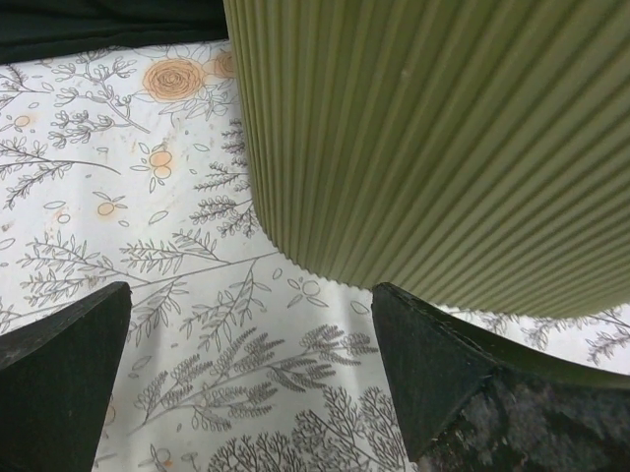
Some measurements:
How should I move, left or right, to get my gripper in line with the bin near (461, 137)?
Looks like right.
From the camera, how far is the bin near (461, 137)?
It's roughly 11.1cm from the lens.
